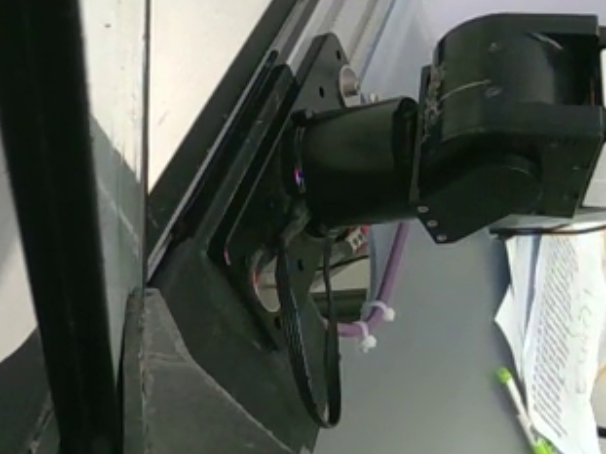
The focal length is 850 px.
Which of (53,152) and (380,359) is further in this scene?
(380,359)

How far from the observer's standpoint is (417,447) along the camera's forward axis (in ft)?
1.88

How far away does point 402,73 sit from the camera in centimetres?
62.7

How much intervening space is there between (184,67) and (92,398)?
314mm

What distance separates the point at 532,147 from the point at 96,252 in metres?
0.33

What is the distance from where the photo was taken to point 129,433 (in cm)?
8.3

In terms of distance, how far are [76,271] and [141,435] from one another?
0.03m

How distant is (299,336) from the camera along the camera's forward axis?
0.42 m

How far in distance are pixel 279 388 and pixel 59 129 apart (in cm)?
37.1

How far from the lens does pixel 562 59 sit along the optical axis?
382mm

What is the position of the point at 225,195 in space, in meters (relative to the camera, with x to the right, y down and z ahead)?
(-0.037, -0.014, 0.389)

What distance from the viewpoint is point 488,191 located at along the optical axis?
382 millimetres

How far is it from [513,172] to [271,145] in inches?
4.65

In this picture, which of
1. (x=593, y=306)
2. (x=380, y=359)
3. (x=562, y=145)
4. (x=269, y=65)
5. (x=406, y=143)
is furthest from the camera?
(x=593, y=306)

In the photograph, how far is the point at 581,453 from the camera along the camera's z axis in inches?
34.15

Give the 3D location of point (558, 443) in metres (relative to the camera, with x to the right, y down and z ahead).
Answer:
(0.227, 0.196, 0.825)

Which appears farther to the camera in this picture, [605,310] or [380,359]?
[605,310]

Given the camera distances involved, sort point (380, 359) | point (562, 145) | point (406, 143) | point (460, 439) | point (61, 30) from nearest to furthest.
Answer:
1. point (61, 30)
2. point (562, 145)
3. point (406, 143)
4. point (380, 359)
5. point (460, 439)

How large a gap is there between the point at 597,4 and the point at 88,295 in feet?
2.26

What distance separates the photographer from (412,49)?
657mm

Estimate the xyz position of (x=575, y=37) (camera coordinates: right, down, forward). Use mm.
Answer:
(114, -81, 385)

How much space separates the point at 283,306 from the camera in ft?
1.37

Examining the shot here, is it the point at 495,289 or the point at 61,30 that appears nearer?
the point at 61,30
